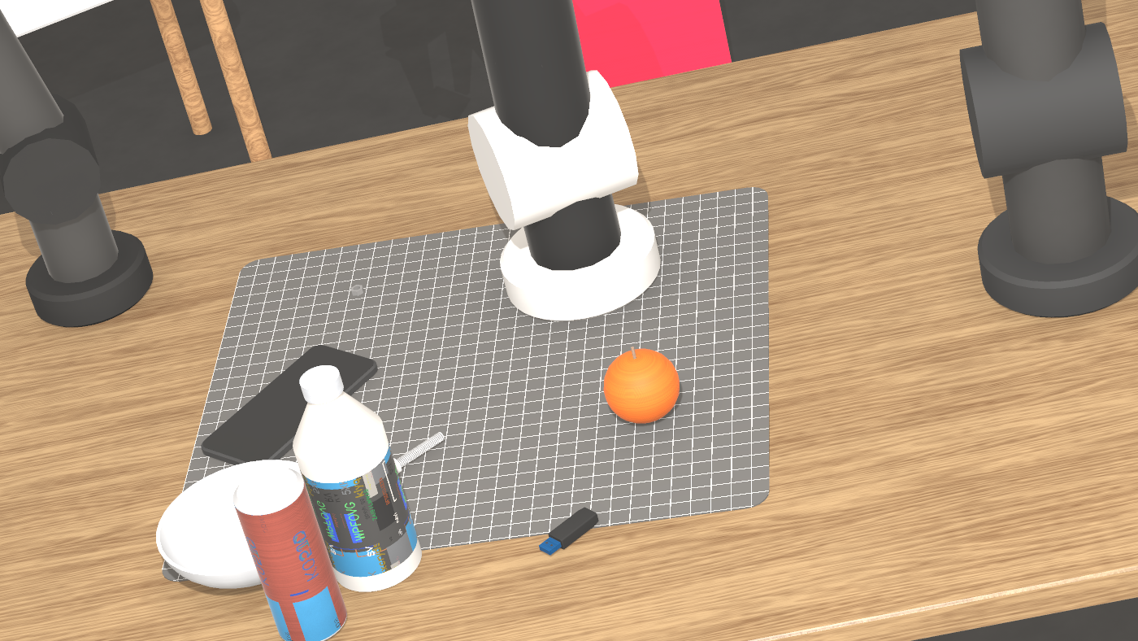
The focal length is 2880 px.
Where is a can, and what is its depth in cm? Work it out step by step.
Location: (290, 555)
Edge pixels: (256, 567), (324, 544)
Span in the image = sqrt((324 - 256)^2 + (567 - 544)^2) = 72 px
Real span ≈ 5.2 cm
Distance = focal length * real span / span in the image = 2880 * 5.2 / 72 = 208.0 cm
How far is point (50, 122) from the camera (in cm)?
248.8
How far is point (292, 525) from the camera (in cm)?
207.5
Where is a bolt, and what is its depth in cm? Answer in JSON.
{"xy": [418, 451], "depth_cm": 229.4}
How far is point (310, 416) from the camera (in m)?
2.108
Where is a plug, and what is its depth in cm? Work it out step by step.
Location: (570, 530)
Edge pixels: (543, 551), (594, 512)
Span in the image = sqrt((594 - 543)^2 + (551 - 512)^2) = 64 px
Real span ≈ 5.0 cm
Distance = focal length * real span / span in the image = 2880 * 5.0 / 64 = 225.0 cm
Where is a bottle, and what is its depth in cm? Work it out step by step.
Location: (353, 486)
Edge pixels: (307, 491), (394, 463)
Span in the image = sqrt((394 - 307)^2 + (491 - 463)^2) = 91 px
Real span ≈ 6.8 cm
Distance = focal length * real span / span in the image = 2880 * 6.8 / 91 = 215.2 cm
